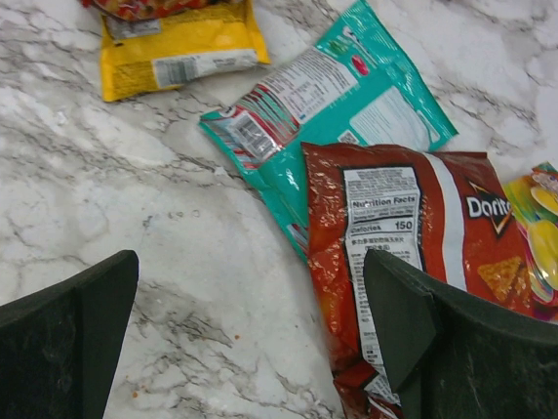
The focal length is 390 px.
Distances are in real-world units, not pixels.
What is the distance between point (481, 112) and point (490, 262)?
5.66 inches

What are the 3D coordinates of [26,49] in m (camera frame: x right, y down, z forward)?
(-0.187, -0.118, 0.276)

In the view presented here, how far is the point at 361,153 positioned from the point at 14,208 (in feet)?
0.81

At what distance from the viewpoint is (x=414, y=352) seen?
0.336 feet

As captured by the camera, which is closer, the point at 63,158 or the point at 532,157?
the point at 63,158

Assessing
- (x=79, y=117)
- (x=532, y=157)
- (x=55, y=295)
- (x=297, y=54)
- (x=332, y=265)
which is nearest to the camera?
(x=55, y=295)

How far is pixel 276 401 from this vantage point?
0.28 metres

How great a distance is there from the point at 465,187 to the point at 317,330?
0.15m

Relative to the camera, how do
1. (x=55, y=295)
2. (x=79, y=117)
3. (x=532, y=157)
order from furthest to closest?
(x=532, y=157) > (x=79, y=117) > (x=55, y=295)

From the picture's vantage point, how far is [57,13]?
282 mm

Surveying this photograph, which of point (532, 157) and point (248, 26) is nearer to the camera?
point (248, 26)

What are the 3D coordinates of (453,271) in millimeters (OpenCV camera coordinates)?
(121, 43, 269)

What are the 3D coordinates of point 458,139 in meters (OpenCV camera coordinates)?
(0.156, -0.061, 0.336)

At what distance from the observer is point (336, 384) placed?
0.26 metres

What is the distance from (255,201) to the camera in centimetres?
29.7

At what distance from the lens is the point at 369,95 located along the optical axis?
29.0 centimetres

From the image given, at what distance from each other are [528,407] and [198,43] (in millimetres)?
273

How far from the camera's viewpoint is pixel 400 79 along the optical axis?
0.996 ft

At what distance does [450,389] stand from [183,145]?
0.822 ft

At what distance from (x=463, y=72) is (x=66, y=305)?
0.36 metres

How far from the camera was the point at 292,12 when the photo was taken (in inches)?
12.55

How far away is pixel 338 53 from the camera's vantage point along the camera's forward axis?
0.965ft
